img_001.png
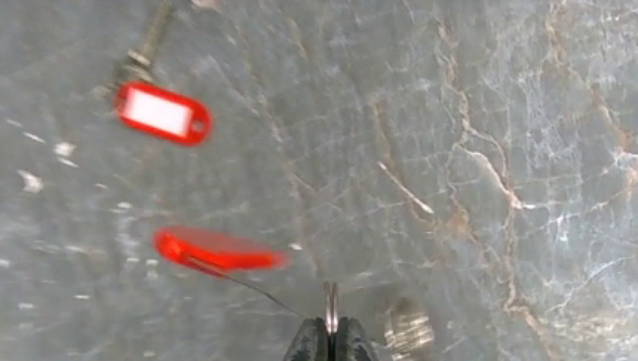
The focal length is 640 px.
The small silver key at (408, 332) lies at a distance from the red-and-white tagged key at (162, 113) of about 16 centimetres.
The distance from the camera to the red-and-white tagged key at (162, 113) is 32 centimetres.
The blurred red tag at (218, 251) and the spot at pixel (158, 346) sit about 6 centimetres from each other.
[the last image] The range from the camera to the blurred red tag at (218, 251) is 32 centimetres.
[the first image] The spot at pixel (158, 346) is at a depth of 32 centimetres.
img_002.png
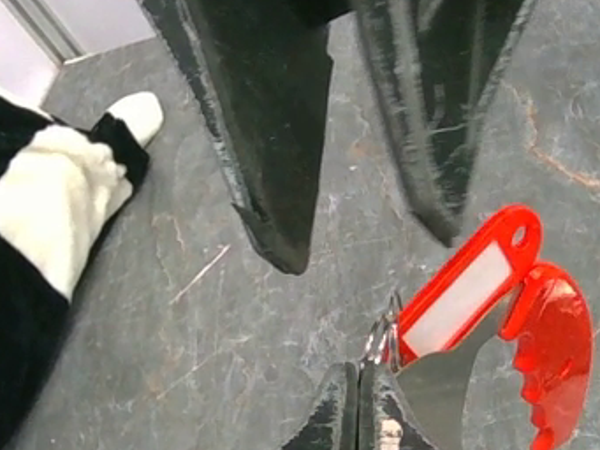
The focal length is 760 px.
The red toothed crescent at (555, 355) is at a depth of 20 centimetres.
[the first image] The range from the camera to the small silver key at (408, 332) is 30 centimetres.
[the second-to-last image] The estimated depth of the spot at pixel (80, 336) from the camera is 33 centimetres.
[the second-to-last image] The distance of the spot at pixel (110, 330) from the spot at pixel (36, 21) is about 16 centimetres.
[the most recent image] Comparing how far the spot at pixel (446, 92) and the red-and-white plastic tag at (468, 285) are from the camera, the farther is the red-and-white plastic tag at (468, 285).
